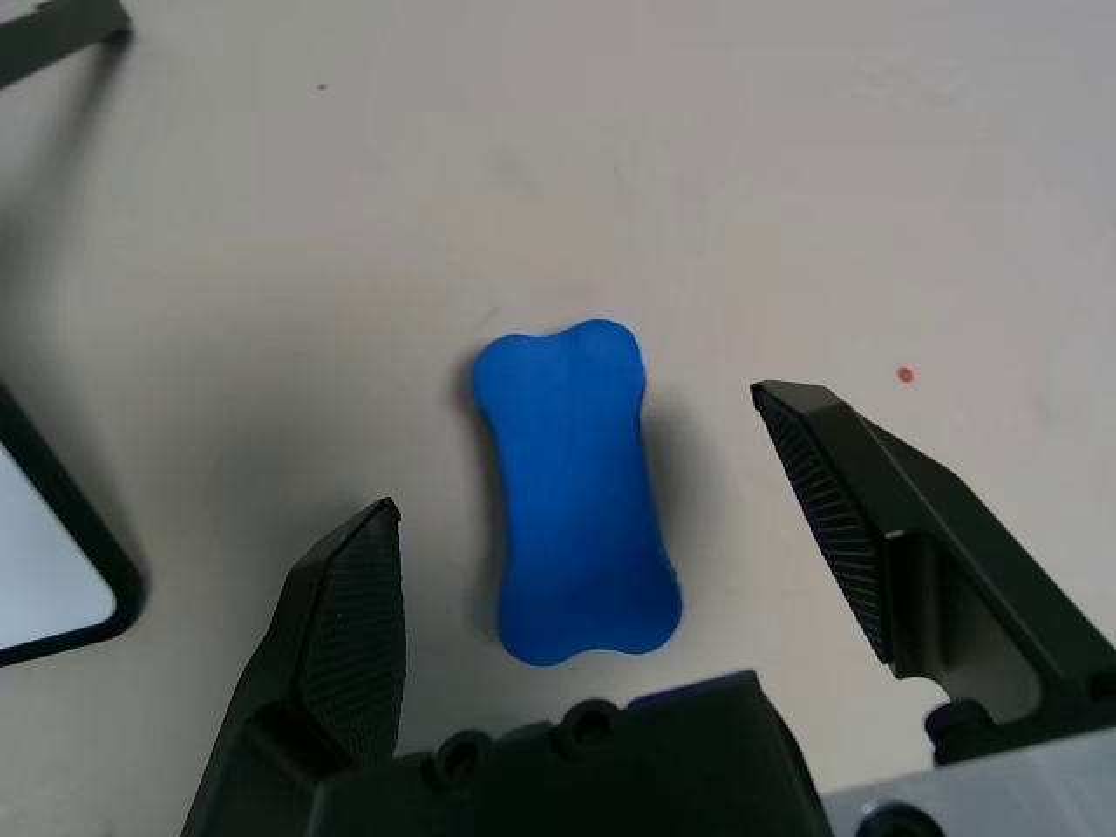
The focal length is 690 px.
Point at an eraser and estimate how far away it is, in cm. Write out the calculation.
Pixel: (576, 506)
Endpoints: (553, 333), (594, 649)
Apparent span = sqrt((594 - 553)**2 + (649 - 333)**2) = 319 px
Real span ~ 6.7 cm
Distance = focal length * real span / apparent span = 690 * 6.7 / 319 = 14.5 cm
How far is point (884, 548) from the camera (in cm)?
8.0
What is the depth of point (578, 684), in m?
0.15
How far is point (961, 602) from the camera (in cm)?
7.4
